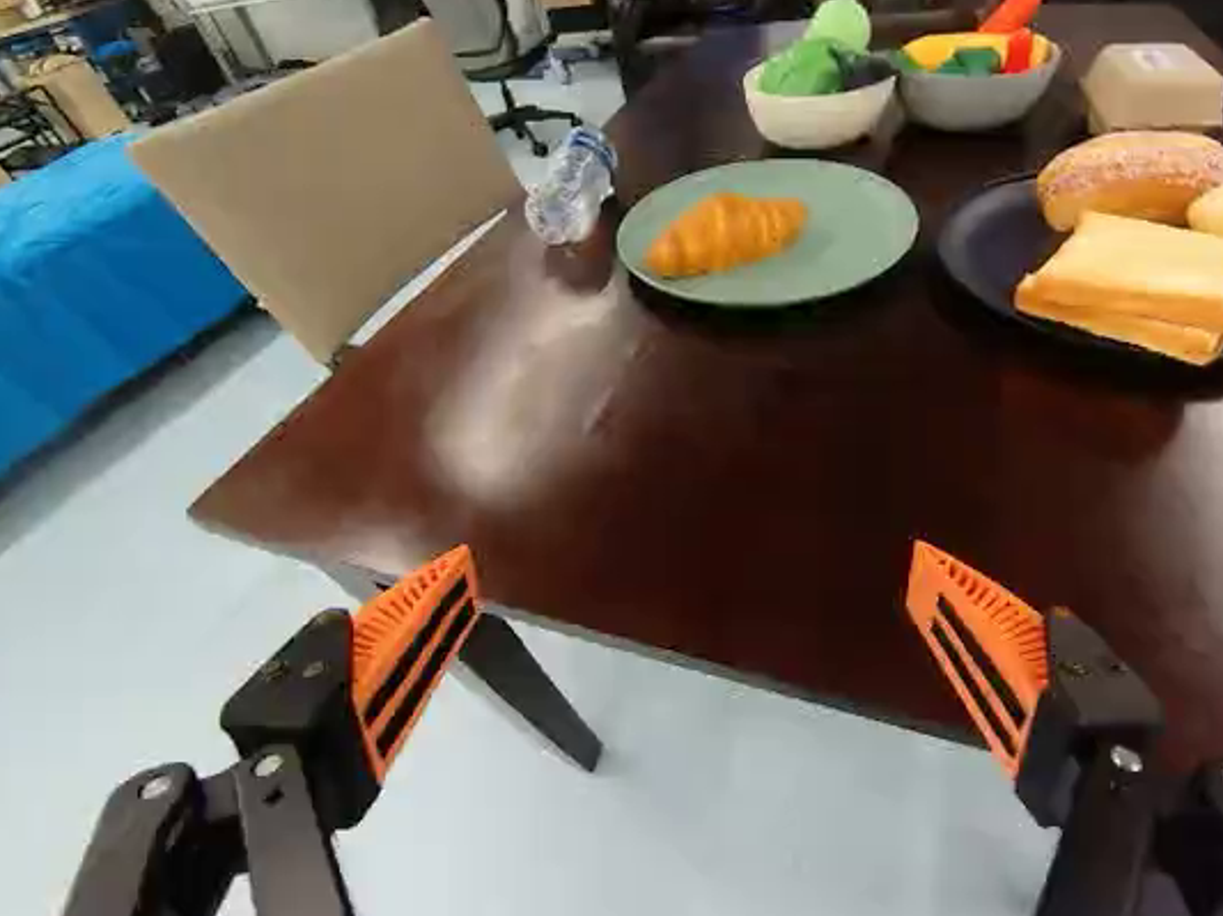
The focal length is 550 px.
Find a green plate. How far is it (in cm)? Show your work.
Position in the image: (850, 239)
Edges: (618, 234), (916, 234)
Span in pixels = 916 - 618 = 298 px
Physical span ≈ 25.3 cm
Depth = focal length × physical span / span in pixels = 550 × 25.3 / 298 = 46.7 cm
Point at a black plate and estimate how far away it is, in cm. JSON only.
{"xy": [983, 244], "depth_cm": 43.3}
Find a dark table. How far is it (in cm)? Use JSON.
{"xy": [691, 476], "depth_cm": 31.6}
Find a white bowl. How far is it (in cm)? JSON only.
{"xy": [822, 113], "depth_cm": 56.7}
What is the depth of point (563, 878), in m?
0.75
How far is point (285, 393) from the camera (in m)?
1.57
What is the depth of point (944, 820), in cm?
74.3
